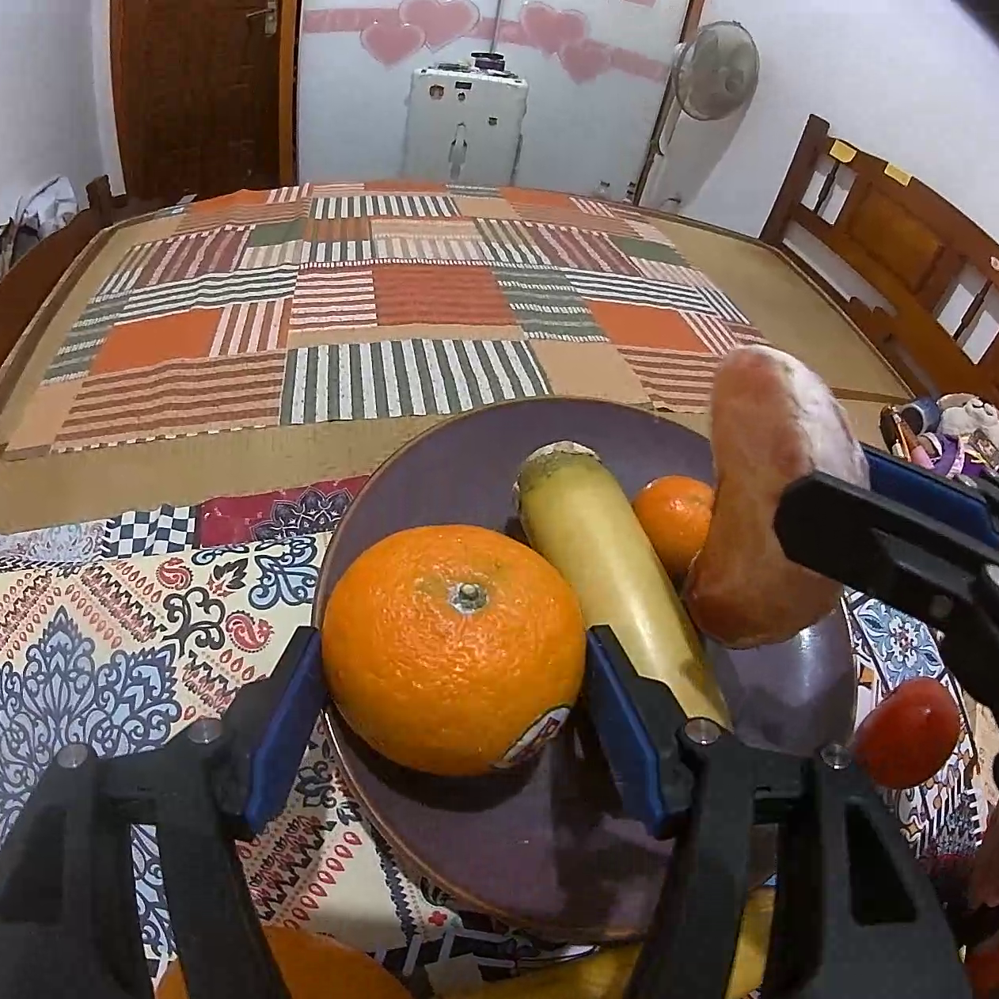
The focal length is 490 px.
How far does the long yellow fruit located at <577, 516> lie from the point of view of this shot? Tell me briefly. Maybe 145mm.
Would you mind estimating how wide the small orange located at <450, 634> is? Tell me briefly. About 57mm.
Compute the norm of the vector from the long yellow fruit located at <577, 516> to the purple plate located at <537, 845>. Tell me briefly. roughly 98mm
